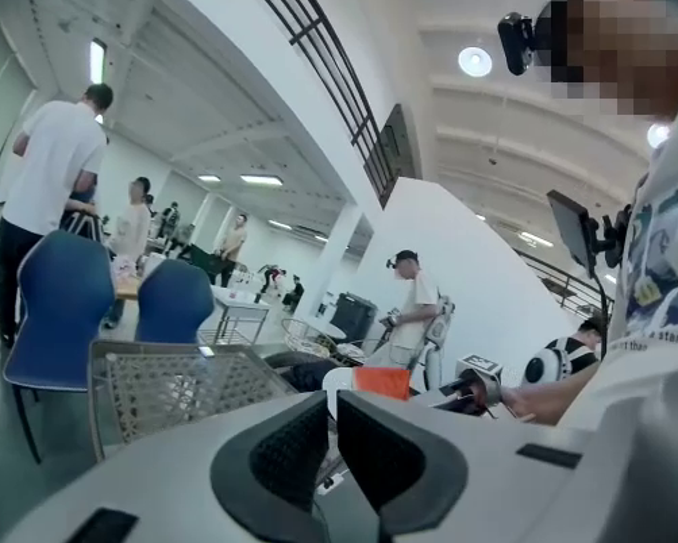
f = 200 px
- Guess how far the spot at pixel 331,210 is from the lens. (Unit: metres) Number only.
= 4.24
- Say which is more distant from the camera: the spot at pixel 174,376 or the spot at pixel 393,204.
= spot at pixel 393,204
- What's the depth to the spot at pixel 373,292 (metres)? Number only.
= 3.42
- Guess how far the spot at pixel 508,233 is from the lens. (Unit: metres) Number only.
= 4.74
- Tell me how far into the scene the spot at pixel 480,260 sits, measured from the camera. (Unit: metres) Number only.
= 3.05
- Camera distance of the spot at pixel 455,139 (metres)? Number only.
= 4.12
